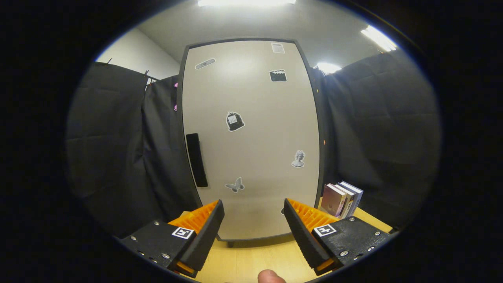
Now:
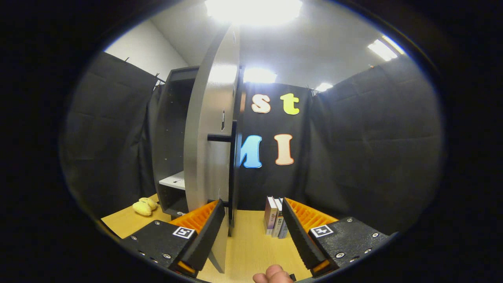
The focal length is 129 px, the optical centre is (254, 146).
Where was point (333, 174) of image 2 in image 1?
[363, 150]
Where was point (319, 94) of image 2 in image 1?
[332, 73]
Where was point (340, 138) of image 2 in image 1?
[363, 115]
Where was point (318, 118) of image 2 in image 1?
[337, 96]
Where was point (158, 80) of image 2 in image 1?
[149, 78]
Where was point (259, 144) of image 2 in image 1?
hidden
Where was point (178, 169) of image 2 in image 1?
hidden
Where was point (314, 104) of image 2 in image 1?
[330, 83]
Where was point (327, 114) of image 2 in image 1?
[346, 92]
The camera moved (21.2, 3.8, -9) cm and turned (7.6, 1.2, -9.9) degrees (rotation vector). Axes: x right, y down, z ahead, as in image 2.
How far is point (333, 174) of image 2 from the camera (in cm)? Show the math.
In image 1: (363, 150)
Lens distortion: too large to triangulate
Estimated depth: about 84.1 cm
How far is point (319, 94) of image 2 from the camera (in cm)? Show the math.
In image 1: (332, 73)
Lens distortion: too large to triangulate
Estimated depth: about 108.9 cm
